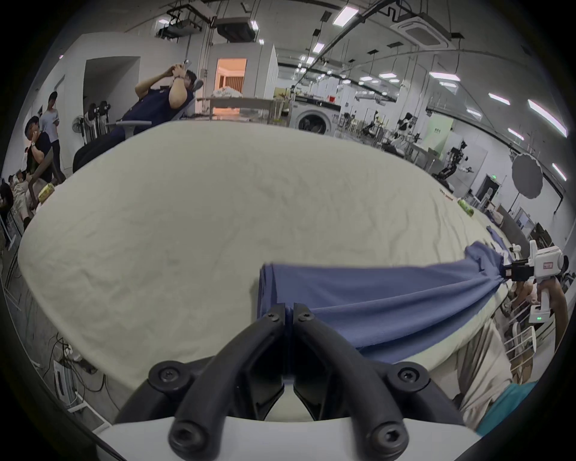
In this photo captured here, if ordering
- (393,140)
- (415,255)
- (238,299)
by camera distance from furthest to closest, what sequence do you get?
(393,140), (415,255), (238,299)

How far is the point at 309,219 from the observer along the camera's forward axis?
0.27 meters

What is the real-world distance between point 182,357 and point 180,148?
55.4cm

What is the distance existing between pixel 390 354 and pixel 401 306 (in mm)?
45

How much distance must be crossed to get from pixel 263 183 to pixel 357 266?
0.765 feet

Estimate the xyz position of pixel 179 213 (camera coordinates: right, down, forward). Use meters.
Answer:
(-0.164, -0.026, 0.224)

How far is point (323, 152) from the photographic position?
595 millimetres

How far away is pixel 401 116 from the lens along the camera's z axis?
15.627 feet

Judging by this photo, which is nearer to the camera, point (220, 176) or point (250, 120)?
point (220, 176)

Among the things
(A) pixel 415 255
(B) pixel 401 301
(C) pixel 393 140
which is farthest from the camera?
(C) pixel 393 140

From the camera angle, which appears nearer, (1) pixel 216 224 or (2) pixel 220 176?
(1) pixel 216 224

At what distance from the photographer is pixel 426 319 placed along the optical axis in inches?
4.36

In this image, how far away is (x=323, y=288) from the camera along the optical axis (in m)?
0.14

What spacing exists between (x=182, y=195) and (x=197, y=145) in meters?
0.32

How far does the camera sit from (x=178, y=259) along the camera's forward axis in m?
0.17

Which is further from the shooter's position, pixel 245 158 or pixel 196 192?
pixel 245 158

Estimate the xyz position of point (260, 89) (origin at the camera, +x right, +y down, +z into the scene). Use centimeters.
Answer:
(-103.3, -523.1, 484.1)

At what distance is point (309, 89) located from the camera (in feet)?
18.35

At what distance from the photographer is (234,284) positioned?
6.56 inches

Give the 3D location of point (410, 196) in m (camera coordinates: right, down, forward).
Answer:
(0.407, -0.115, 0.467)

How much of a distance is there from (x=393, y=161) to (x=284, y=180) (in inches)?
34.02

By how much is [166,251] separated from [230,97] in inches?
82.60

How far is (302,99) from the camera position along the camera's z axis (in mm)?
1612
